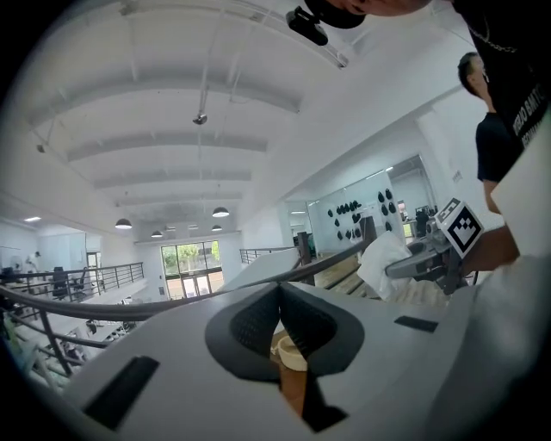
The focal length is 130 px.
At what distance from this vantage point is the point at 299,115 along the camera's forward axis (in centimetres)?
211.2

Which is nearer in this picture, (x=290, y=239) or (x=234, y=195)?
(x=290, y=239)

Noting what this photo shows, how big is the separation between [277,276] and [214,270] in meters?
6.79

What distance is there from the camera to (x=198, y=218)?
5.89 metres

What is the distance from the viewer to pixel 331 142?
1.63m

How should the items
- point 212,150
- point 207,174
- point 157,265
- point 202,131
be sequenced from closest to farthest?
1. point 202,131
2. point 212,150
3. point 207,174
4. point 157,265

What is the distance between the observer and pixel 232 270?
6.40m

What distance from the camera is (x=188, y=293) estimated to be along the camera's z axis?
18.153 feet

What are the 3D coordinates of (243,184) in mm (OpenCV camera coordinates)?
(-1307, -1374, 4944)

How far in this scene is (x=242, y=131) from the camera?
8.599 ft

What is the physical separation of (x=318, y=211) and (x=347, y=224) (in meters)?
1.14

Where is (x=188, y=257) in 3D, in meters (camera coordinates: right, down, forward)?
(-4.434, 1.955, 5.740)

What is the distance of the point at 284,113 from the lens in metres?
2.09

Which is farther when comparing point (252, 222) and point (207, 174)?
point (252, 222)

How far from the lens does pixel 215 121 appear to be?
2.17 m

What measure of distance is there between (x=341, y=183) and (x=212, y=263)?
22.255 feet

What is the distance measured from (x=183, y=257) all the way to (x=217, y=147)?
18.484 ft

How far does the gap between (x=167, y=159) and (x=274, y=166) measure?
2.90 metres

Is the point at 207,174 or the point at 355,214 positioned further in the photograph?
the point at 207,174

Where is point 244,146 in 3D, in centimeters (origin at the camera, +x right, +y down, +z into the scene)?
(-82.3, -185.5, 301.1)

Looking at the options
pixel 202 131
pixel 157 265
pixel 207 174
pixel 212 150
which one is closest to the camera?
pixel 202 131

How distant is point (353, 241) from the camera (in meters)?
3.37

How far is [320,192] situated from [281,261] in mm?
2578
